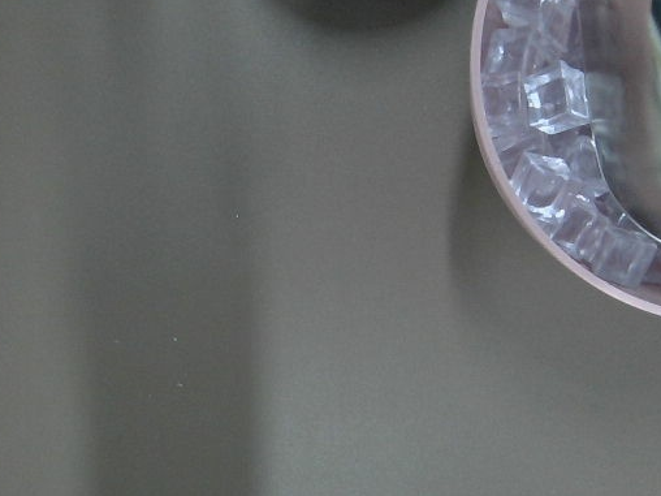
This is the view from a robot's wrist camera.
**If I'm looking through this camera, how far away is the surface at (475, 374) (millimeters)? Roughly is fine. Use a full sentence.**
From the viewpoint of this photo, the surface at (475, 374) is 326 millimetres away.

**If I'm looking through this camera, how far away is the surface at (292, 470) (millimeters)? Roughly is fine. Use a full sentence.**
From the viewpoint of this photo, the surface at (292, 470) is 330 millimetres away.

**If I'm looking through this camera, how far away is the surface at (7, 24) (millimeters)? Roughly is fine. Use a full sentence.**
From the viewpoint of this photo, the surface at (7, 24) is 333 millimetres away.

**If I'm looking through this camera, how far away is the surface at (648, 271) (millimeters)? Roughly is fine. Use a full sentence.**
From the viewpoint of this photo, the surface at (648, 271) is 257 millimetres away.

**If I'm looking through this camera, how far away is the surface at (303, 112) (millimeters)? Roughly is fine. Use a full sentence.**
From the viewpoint of this photo, the surface at (303, 112) is 328 millimetres away.

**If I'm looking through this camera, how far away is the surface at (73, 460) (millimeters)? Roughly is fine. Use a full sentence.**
From the viewpoint of this photo, the surface at (73, 460) is 334 millimetres away.

